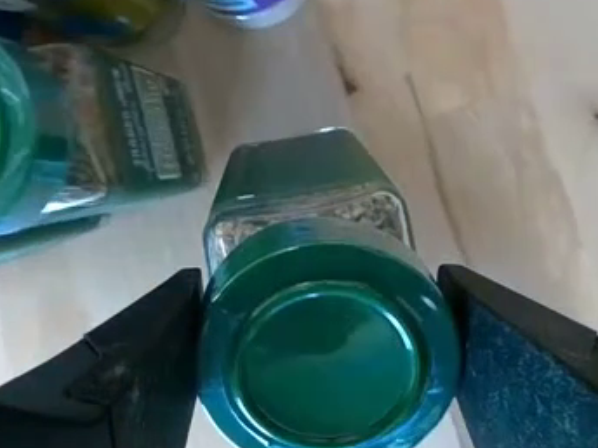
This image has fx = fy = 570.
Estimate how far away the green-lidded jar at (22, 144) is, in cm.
11.8
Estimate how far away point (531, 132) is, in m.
0.231
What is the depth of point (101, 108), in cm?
14.0
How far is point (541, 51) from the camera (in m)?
0.229
